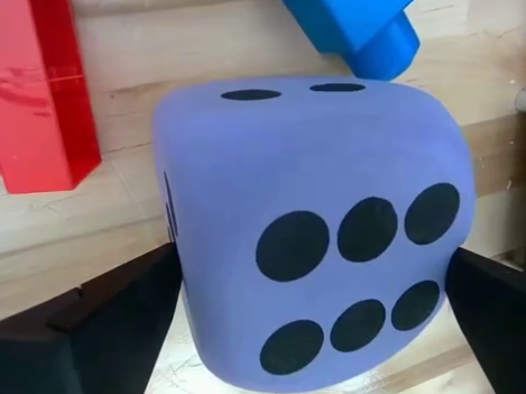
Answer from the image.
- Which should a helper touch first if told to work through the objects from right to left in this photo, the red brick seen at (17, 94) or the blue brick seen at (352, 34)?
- The blue brick
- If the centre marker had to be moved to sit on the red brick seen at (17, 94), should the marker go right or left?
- Left
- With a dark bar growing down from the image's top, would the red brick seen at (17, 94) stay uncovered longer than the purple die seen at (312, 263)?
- No
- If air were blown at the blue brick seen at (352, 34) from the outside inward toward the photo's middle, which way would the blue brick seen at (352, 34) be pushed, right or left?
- Left
